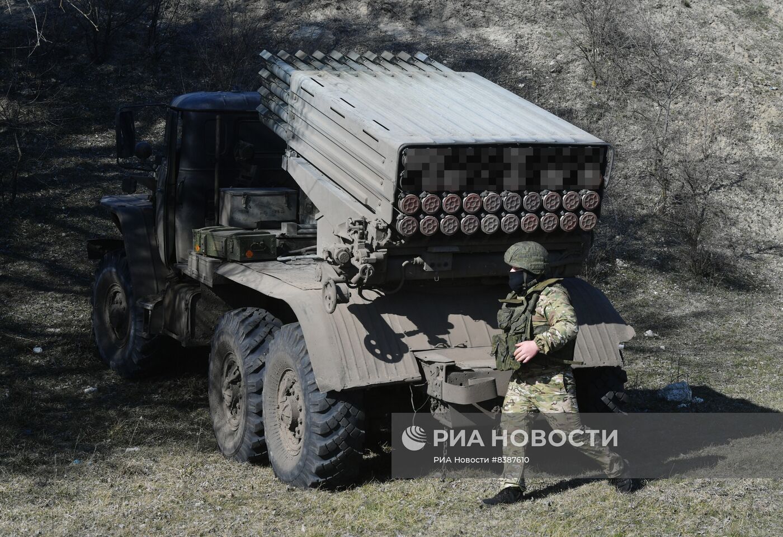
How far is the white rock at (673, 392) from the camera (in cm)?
807.8
